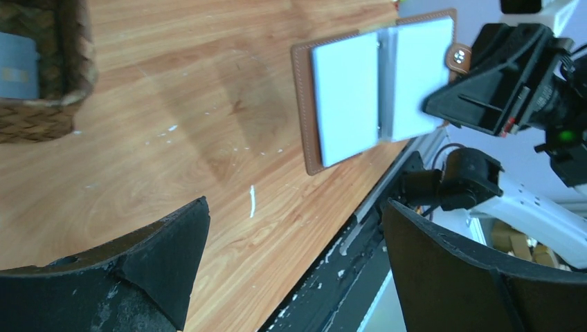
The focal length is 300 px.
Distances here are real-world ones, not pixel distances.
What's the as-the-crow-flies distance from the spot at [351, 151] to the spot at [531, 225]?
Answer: 381 millimeters
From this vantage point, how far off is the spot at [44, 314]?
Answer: 54 millimeters
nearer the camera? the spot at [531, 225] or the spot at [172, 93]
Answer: the spot at [172, 93]
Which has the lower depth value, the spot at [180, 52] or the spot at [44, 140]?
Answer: the spot at [44, 140]
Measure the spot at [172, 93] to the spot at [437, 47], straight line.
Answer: 231 millimeters
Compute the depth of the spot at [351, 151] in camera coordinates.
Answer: 251 millimeters
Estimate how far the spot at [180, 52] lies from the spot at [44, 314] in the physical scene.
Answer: 269 millimeters
